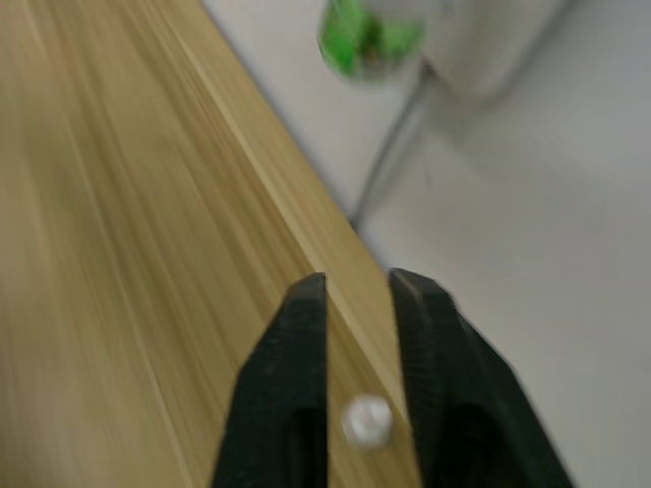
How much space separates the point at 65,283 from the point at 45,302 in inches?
0.75

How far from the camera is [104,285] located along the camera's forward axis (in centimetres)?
30.8

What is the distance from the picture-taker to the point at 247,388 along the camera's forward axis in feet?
0.209

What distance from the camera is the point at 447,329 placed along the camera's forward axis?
7.1cm

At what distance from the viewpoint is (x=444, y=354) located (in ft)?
0.221

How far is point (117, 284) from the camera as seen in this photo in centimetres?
31.0

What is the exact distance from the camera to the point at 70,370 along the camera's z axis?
27.2cm

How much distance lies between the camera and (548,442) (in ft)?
0.199

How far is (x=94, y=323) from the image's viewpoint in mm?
292

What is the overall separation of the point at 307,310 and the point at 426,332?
22mm

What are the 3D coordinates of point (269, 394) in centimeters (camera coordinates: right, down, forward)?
(-0.9, 2.4, 6.2)

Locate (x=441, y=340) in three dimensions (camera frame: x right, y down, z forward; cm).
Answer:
(2.0, 1.7, 7.0)

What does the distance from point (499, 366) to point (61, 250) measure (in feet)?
1.149

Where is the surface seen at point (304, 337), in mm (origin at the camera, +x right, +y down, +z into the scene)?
(-4, 17, 71)

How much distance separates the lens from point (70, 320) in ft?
0.953

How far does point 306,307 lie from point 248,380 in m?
0.018
